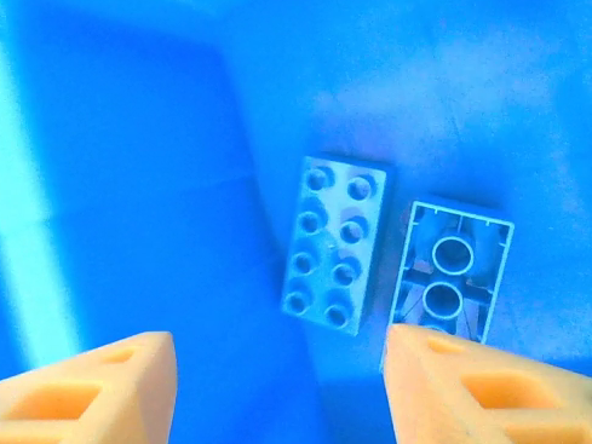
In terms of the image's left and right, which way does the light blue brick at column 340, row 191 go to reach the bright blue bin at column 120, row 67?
left

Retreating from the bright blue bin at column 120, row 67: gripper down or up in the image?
down

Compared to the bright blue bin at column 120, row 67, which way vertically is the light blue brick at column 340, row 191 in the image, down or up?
down

